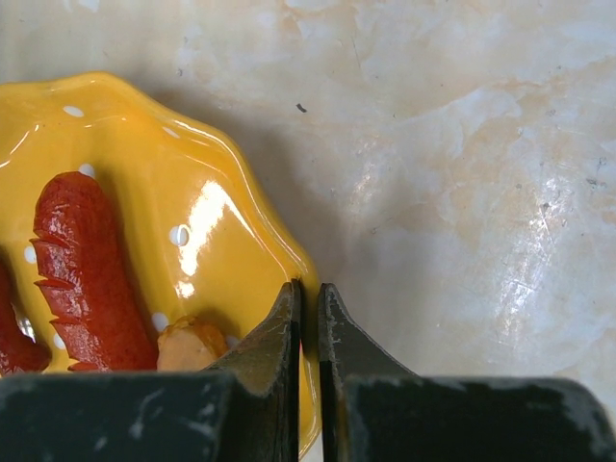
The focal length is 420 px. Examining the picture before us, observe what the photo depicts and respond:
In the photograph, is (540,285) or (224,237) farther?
(224,237)

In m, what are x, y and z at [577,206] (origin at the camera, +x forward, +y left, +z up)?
(0.131, -0.088, 0.008)

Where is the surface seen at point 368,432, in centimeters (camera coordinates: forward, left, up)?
(3.2, -0.5, -1.6)

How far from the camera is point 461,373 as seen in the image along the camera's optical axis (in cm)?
15.2

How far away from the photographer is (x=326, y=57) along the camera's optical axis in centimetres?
14.7

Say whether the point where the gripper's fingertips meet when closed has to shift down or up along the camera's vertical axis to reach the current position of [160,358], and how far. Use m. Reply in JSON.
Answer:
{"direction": "down", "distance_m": 0.028}

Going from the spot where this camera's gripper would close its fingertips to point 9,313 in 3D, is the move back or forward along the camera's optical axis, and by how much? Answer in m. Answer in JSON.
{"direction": "forward", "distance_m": 0.038}

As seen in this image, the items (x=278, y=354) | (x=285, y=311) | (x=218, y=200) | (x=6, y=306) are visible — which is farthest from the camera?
(x=6, y=306)

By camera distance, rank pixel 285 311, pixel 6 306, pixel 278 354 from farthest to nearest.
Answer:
pixel 6 306, pixel 285 311, pixel 278 354

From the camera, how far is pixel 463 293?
14.7cm

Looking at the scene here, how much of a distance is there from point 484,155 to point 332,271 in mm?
68

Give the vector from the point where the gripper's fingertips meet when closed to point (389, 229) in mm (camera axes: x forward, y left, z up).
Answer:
(2, -28, 22)

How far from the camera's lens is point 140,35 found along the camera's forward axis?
166 millimetres

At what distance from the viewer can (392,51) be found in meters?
0.140

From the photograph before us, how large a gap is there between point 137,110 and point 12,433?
0.142 m

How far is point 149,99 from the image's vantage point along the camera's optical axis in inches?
5.92

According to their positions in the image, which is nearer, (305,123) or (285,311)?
(285,311)

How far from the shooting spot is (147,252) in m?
0.172

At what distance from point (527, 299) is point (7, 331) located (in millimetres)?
213

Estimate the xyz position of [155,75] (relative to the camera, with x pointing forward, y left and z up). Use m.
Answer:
(0.167, 0.060, 0.062)

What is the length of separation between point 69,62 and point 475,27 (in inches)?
6.33

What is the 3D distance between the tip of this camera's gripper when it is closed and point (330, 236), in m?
0.022

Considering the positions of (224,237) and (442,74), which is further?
(224,237)

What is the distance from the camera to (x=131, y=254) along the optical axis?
6.81 inches

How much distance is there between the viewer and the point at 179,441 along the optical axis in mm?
31

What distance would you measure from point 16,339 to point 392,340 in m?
0.162

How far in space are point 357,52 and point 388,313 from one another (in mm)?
95
